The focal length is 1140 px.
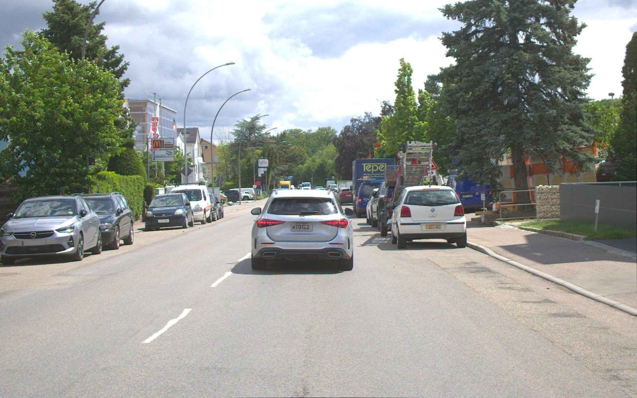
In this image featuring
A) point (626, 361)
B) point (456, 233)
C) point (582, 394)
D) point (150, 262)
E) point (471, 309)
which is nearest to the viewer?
point (582, 394)

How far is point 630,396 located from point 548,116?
32.2m

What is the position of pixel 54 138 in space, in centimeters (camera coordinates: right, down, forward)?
(-956, -206, 4157)

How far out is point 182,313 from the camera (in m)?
14.0

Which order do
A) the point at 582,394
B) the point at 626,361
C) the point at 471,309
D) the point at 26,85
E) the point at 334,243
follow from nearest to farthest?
1. the point at 582,394
2. the point at 626,361
3. the point at 471,309
4. the point at 334,243
5. the point at 26,85

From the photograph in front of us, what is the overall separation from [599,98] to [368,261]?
22135mm

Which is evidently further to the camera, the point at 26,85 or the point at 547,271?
the point at 26,85

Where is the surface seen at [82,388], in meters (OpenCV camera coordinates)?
(-1.80, 1.49, 8.78)

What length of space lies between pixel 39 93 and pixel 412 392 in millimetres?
34886

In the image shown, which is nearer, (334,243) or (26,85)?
(334,243)

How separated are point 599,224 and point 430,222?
6217 millimetres

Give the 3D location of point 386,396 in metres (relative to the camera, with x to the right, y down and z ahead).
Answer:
(0.52, 1.49, 8.47)

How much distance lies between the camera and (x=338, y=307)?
14609 millimetres

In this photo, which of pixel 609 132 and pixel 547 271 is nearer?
pixel 547 271

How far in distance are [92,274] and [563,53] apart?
24.2m

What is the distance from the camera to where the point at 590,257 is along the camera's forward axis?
2211cm

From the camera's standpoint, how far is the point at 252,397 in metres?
8.40

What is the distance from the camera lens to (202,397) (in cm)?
849

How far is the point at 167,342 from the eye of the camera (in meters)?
11.4

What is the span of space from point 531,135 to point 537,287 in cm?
2411

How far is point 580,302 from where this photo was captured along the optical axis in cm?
1501

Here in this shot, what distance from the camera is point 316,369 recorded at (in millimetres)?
9691

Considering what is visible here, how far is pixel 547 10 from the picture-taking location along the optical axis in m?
41.0
